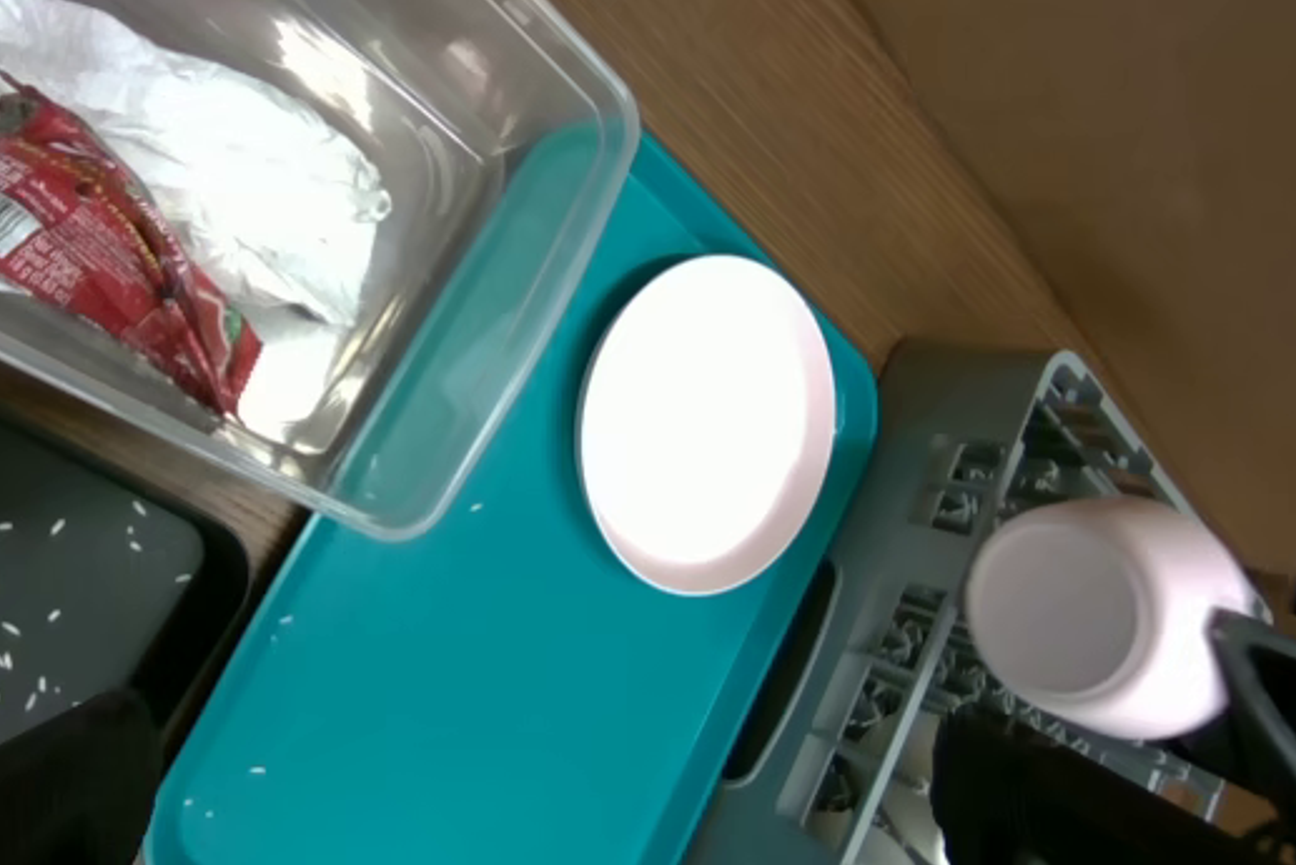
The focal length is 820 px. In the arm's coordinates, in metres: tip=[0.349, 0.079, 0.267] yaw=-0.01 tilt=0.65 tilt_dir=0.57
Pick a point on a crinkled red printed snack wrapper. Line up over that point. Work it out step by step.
Crinkled red printed snack wrapper: at (13, 189)
Going straight down, the gripper lands at: (181, 456)
Gap right in the image: about -0.052 m
Gap up in the image: about 0.090 m
Image right, in the arm's axes = (cos(yaw), sin(yaw)) = (cos(-0.01), sin(-0.01)) = (1.000, -0.010)
Image up, in the arm's axes = (-sin(yaw), cos(yaw)) = (0.010, 1.000)
Move = gap right * image right + gap up * image up = -0.052 * (1.000, -0.010) + 0.090 * (0.010, 1.000) = (-0.051, 0.091) m
New position = tip + move = (0.349, 0.079) + (-0.051, 0.091) = (0.298, 0.170) m
Length of the move = sqrt((-0.051)^2 + 0.091^2) = 0.104 m
Already lined up (within 0.02 m)? 0.104 >= 0.02, so no
